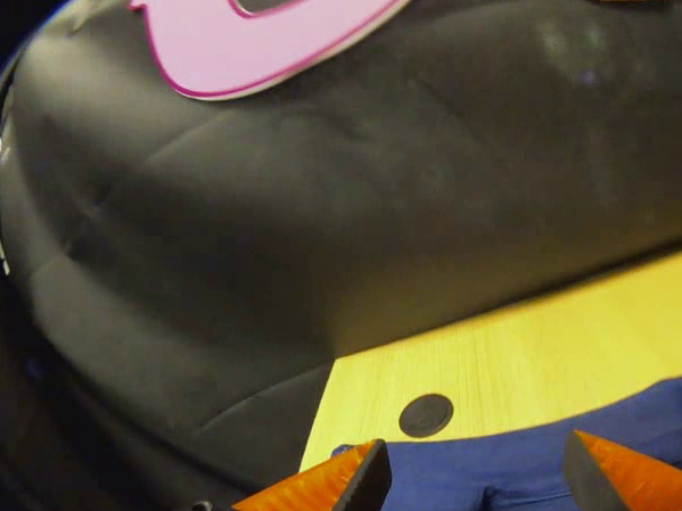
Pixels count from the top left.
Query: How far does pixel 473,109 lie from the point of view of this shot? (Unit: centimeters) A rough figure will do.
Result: Somewhere near 30 cm.
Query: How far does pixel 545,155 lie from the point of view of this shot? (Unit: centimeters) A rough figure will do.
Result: Somewhere near 31 cm.
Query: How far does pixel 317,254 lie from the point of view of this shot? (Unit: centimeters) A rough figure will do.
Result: Somewhere near 43 cm.
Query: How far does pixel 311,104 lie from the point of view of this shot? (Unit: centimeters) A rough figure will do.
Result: Somewhere near 34 cm.
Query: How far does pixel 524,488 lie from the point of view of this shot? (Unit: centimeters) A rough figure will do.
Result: Somewhere near 17 cm.
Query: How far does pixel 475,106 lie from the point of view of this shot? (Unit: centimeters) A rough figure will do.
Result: Somewhere near 30 cm.
